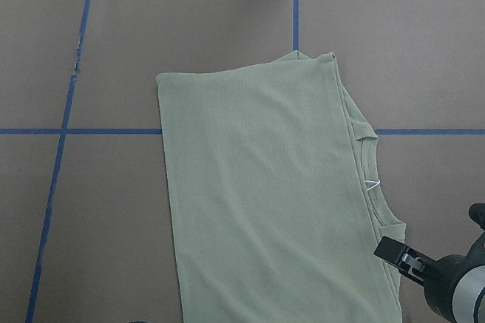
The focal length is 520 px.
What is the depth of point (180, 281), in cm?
80.0
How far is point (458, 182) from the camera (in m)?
0.86
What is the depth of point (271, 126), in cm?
89.0
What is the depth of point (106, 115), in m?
0.90
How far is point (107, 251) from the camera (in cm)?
82.0
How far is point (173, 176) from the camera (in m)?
0.86
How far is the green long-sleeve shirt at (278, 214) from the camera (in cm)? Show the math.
Real size ≈ 34.1 cm
Edge pixels: (173, 226), (383, 203)
Apparent size = √((383 − 173)² + (226 − 203)²) = 211 px
Depth = focal length × real size ÷ apparent size = 520 × 34.1 ÷ 211 = 84.0 cm
